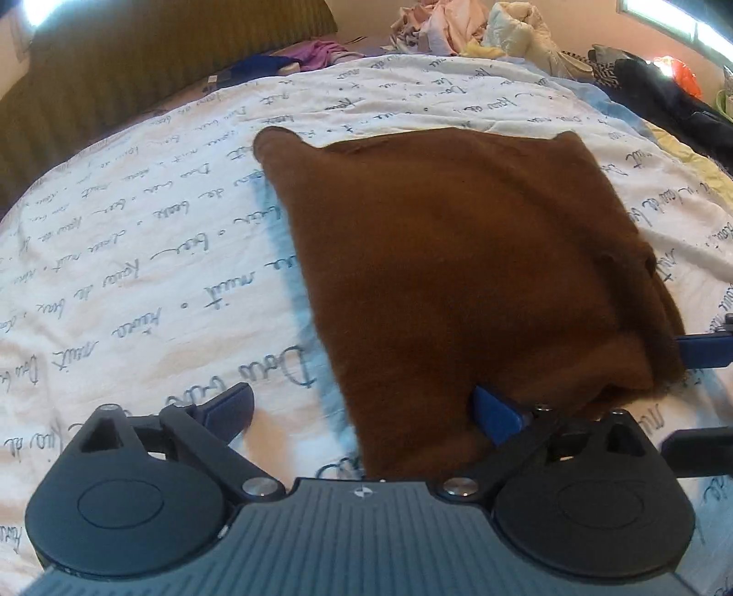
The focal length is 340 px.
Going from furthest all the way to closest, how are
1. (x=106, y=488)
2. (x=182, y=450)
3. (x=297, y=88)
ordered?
(x=297, y=88) > (x=182, y=450) > (x=106, y=488)

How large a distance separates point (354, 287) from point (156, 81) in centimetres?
120.2

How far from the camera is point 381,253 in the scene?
0.533 ft

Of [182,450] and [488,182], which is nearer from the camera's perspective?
[182,450]

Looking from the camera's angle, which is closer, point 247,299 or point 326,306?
point 326,306

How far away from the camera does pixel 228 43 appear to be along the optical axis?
1003mm

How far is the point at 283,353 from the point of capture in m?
0.170

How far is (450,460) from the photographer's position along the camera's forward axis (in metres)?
0.118

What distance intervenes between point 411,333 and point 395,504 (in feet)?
0.309

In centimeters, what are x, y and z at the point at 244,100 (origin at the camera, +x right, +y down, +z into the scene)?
(-16.9, -30.2, 41.2)

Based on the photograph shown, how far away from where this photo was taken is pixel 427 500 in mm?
55

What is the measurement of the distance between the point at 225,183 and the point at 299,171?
11.7cm

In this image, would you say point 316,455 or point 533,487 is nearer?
point 533,487

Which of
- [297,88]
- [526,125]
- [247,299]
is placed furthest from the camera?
[297,88]

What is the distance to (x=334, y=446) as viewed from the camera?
0.456 feet

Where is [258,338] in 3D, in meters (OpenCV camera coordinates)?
(-0.055, 0.017, 0.176)

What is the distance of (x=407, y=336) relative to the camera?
143mm

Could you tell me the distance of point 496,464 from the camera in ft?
0.219

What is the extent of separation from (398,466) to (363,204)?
0.136 meters

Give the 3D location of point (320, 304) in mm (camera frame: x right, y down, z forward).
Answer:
(-18, -1, 152)

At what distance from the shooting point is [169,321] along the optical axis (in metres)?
0.188

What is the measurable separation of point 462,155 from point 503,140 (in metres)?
0.046

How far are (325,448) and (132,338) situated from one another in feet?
0.467
